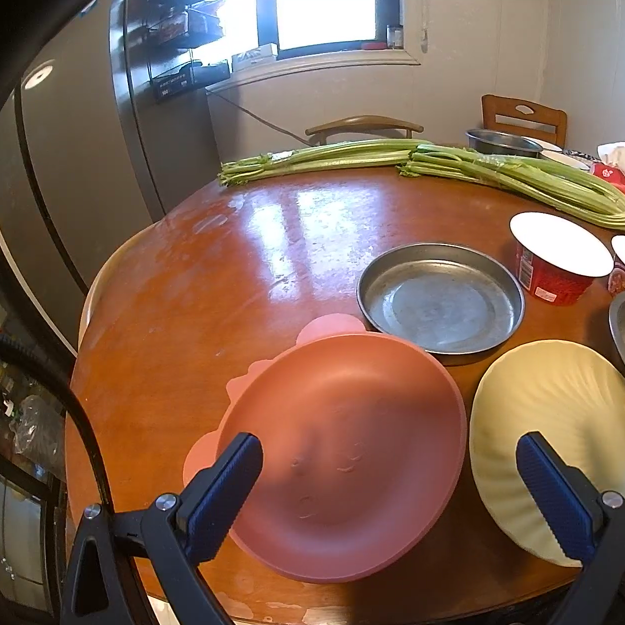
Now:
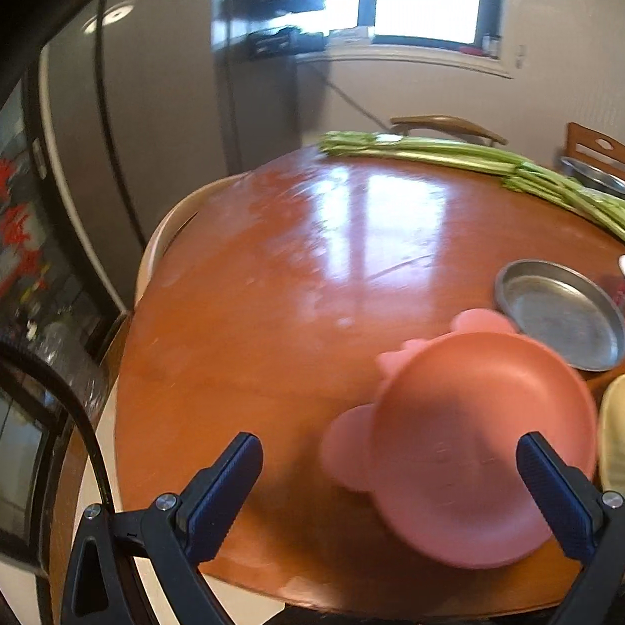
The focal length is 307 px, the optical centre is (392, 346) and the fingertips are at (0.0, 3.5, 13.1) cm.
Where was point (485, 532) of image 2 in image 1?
[350, 541]
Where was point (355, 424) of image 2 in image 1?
[207, 452]
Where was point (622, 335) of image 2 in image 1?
[520, 302]
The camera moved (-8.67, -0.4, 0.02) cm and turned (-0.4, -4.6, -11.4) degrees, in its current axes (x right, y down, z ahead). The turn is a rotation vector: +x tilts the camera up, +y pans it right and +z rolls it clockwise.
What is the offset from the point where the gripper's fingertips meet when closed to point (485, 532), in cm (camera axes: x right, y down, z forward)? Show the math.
Same point in image 1: (350, 541)
Lens distortion: too large to triangulate
Estimated depth ≈ 13.6 cm
Right of the camera ≈ 5.0 cm
Down from the camera ≈ 9.9 cm
Offset = (right, down, depth) − fingertips = (5.0, 9.9, 13.6) − (0.0, 3.5, 13.1) = (5.0, 6.4, 0.5) cm
Is that point where the fingertips would close? no
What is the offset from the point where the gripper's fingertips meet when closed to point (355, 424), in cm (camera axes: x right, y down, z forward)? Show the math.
Same point in image 1: (207, 452)
Lens distortion: too large to triangulate
Estimated depth ≈ 15.8 cm
Right of the camera ≈ -1.9 cm
Down from the camera ≈ 4.2 cm
Offset = (right, down, depth) − fingertips = (-1.9, 4.2, 15.8) − (0.0, 3.5, 13.1) = (-1.9, 0.7, 2.7) cm
Is that point where the fingertips would close? no
